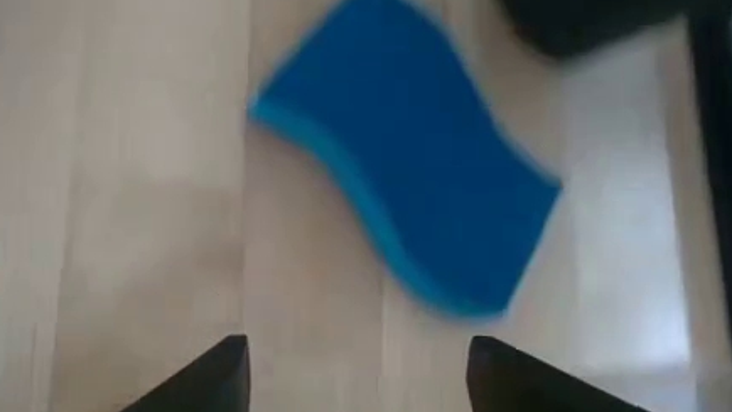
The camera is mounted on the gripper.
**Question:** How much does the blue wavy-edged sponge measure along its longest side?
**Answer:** 0.111 metres

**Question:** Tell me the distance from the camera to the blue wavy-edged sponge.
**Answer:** 0.182 metres

